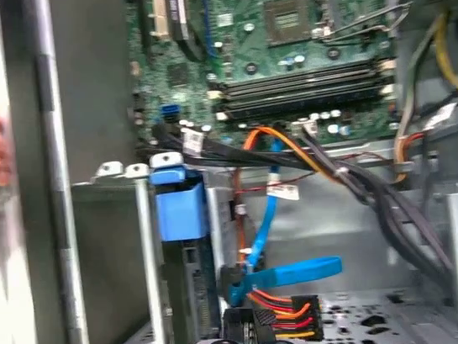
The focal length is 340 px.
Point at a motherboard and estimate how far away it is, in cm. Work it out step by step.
Location: (226, 62)
Edges: (131, 68), (394, 68)
Span in the image = 394 - 131 = 263 px
Real span: about 24.4 cm
Distance from the camera = focal length * real span / span in the image = 340 * 24.4 / 263 = 31.5 cm
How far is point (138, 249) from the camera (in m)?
0.310
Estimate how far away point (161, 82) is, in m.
0.330
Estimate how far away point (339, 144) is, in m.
0.302
